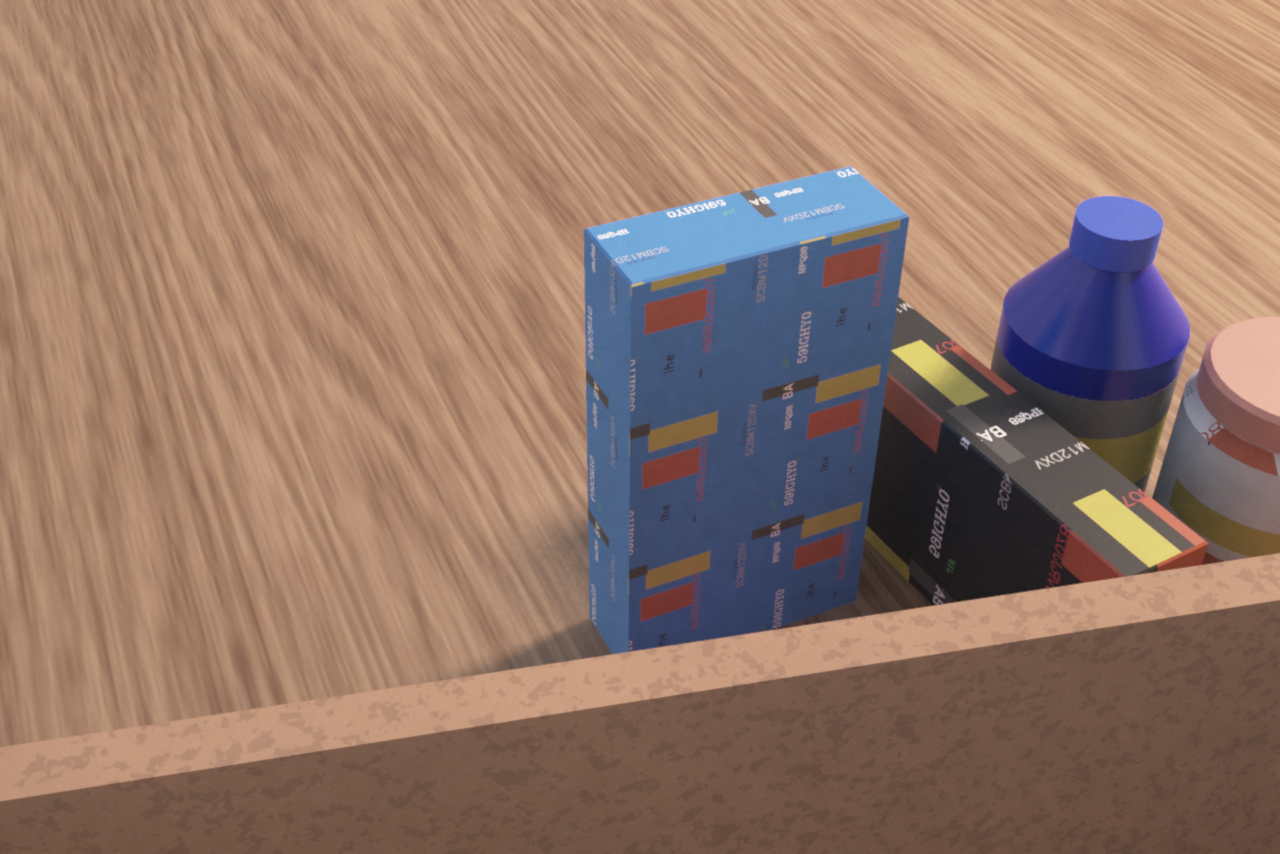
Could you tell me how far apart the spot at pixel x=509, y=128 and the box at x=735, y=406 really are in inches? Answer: About 16.9 inches apart.
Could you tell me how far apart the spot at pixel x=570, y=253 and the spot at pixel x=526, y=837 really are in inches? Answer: About 18.3 inches apart.
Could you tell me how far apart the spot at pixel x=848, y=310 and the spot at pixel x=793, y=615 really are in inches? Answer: About 5.3 inches apart.
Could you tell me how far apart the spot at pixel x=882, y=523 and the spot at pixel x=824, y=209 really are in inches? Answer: About 6.3 inches apart.
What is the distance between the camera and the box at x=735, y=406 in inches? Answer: 19.2 inches from the camera.
